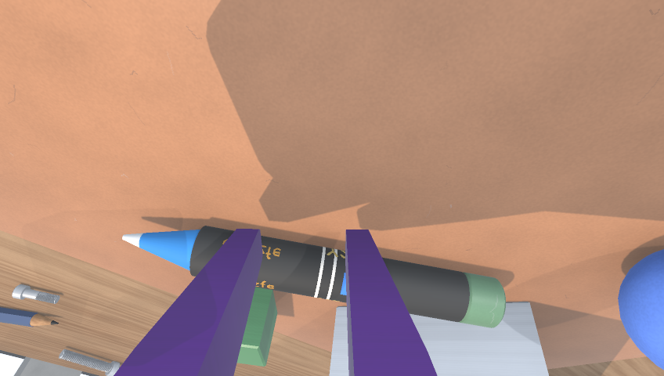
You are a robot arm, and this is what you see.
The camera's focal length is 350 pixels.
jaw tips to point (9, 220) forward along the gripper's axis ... 31 mm
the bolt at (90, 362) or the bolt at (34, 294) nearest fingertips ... the bolt at (34, 294)
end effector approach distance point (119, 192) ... 15 mm
